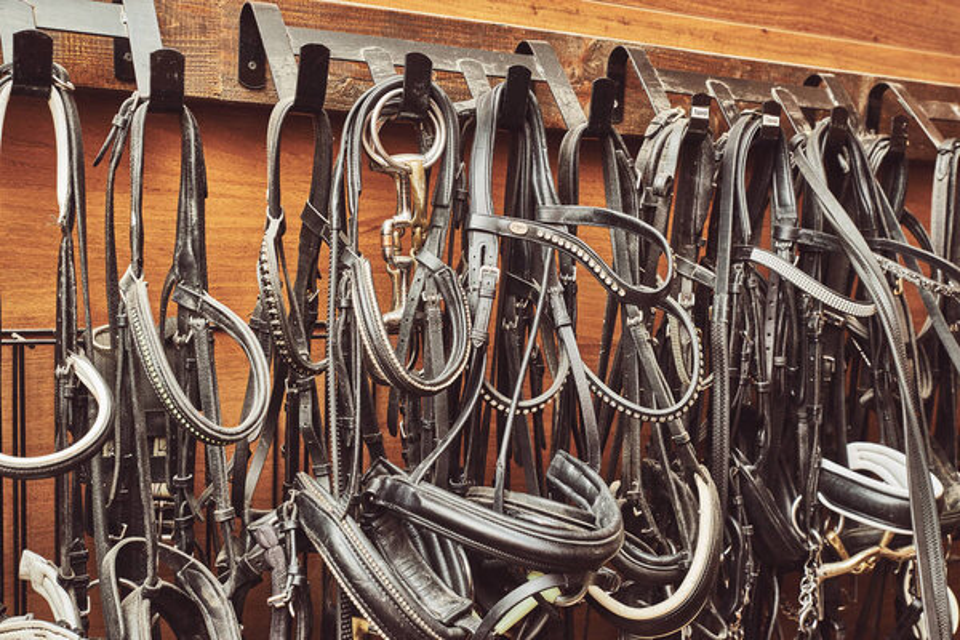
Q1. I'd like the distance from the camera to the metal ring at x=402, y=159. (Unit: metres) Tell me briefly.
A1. I'd say 1.19 metres.

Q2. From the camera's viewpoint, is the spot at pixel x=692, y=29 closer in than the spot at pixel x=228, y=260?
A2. no

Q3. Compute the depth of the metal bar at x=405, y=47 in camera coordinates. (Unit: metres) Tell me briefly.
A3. That's 1.31 metres.

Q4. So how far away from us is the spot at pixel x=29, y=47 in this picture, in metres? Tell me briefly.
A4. Looks like 1.11 metres.

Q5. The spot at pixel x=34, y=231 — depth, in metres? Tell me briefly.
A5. That's 1.27 metres.

